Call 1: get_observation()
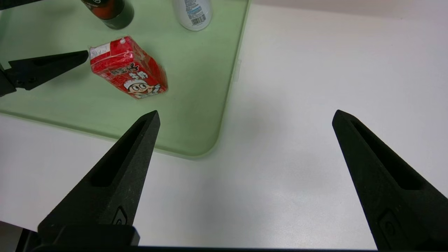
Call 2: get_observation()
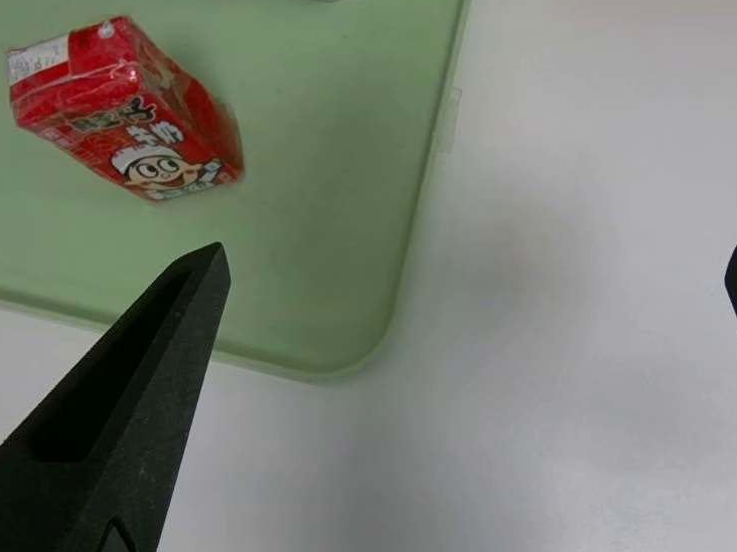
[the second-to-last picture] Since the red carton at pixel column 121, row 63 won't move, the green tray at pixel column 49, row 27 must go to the right in the image to meet it.
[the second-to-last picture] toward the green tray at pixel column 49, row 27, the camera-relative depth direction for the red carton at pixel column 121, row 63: farther
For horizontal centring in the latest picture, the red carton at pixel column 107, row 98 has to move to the right.
